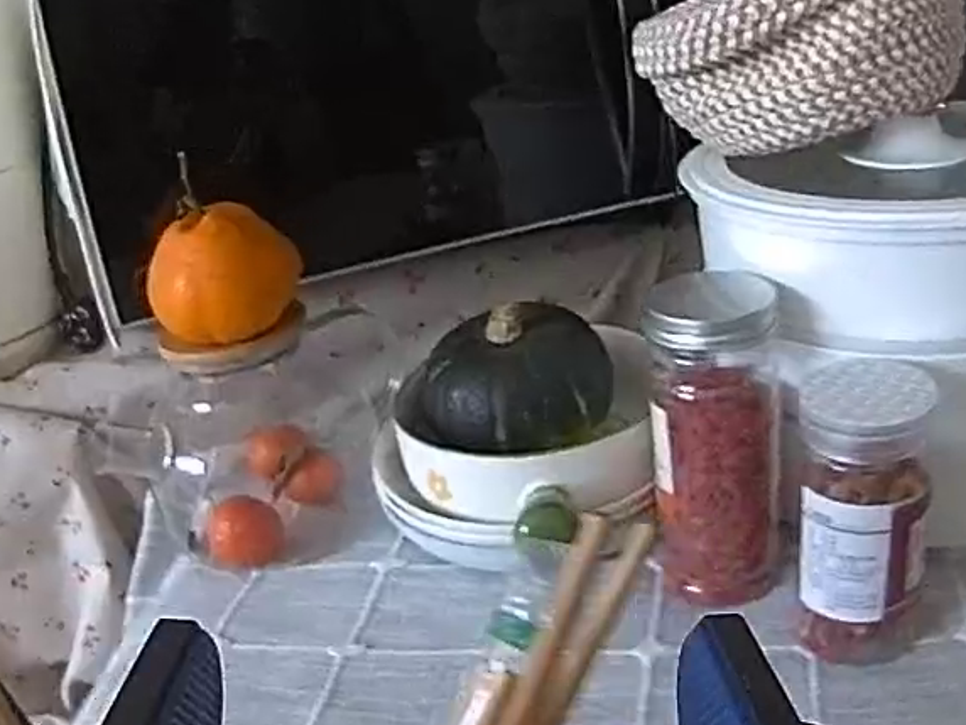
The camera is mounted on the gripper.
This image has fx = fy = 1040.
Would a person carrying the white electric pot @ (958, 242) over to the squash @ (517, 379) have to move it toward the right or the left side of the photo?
left

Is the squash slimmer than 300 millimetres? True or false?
true

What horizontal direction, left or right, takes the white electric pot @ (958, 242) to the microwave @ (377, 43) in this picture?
left

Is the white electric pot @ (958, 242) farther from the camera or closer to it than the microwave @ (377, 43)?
closer

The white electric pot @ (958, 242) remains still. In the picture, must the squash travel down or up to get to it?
up

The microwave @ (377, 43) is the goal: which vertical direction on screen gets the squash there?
up

